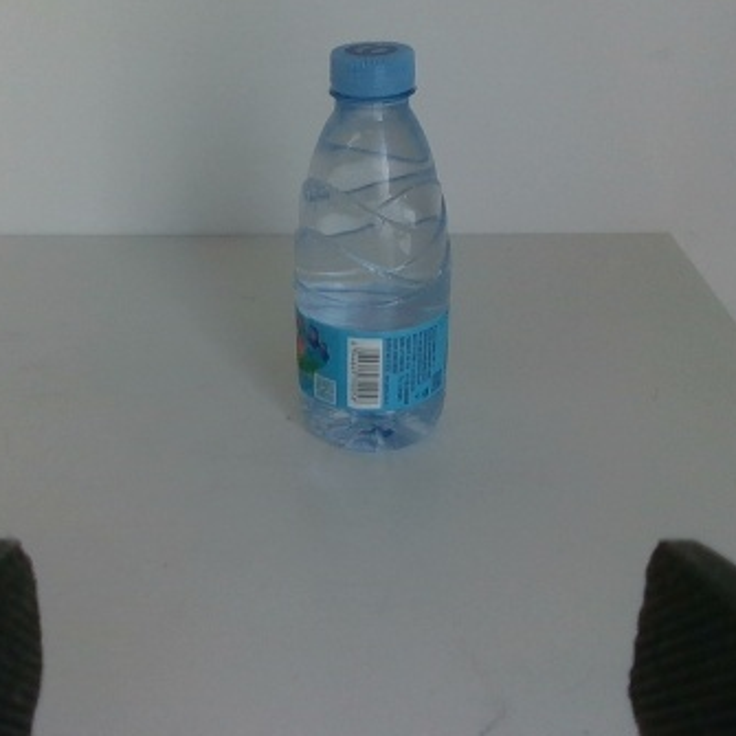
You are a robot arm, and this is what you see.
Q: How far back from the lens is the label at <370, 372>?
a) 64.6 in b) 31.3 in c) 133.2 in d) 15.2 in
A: d
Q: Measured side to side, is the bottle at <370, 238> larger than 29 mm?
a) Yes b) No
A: a
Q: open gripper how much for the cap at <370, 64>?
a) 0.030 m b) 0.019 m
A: a
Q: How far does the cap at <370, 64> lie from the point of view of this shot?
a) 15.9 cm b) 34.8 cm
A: b
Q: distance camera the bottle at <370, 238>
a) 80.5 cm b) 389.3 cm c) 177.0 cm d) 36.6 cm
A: d
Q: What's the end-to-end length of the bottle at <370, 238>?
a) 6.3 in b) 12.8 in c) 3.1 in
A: a
